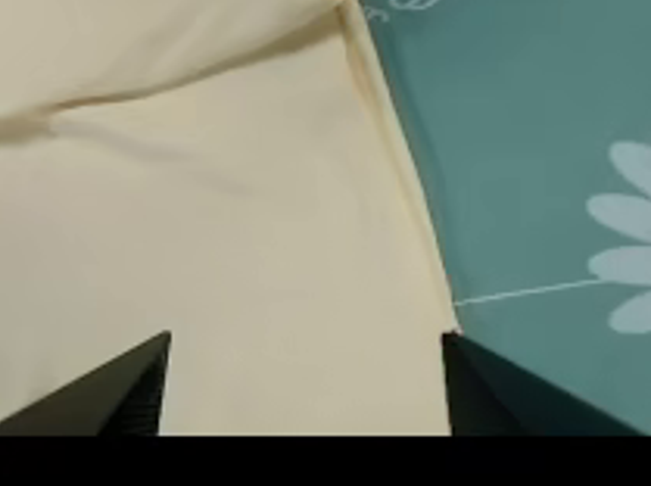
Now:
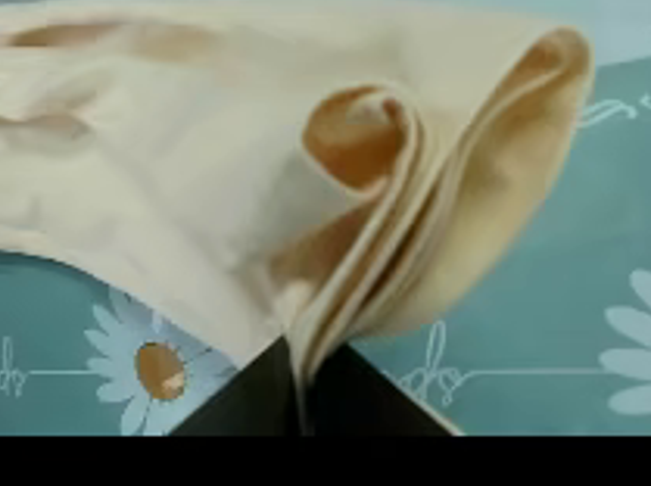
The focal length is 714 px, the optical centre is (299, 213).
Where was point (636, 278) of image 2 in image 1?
[616, 163]
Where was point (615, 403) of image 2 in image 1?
[612, 326]
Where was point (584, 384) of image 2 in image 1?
[571, 308]
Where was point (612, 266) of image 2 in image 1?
[584, 152]
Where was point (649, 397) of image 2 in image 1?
out of view
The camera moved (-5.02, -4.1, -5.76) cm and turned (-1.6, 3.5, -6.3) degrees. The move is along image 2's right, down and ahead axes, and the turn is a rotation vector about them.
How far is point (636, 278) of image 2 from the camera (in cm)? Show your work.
Match in image 1: (616, 163)
Lens distortion: small
Corrected for the turn = (616, 163) rotated by (1.6, -3.5, 6.3) degrees = (570, 176)
Disparity in y = 176 − 278 = -102 px
Pixels from centre = 176 − 213 = -37 px
Depth = (focal length × move down − pixels from centre × move ahead) ÷ disparity = (714 × (-4.1) − (-37) × (-5.76)) ÷ (-102) = (-2927.4 − 213.12) ÷ (-102) = -3140.52 ÷ (-102) = 30.8 cm
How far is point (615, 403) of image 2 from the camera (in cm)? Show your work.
Match in image 1: (612, 326)
Lens distortion: small
Corrected for the turn = (612, 326) rotated by (1.6, -3.5, 6.3) degrees = (547, 334)
Disparity in y = 334 − 403 = -69 px
Pixels from centre = 334 − 213 = 121 px
Depth = (focal length × move down − pixels from centre × move ahead) ÷ disparity = (714 × (-4.1) − 121 × (-5.76)) ÷ (-69) = (-2927.4 − (-696.96)) ÷ (-69) = -2230.44 ÷ (-69) = 32.3 cm
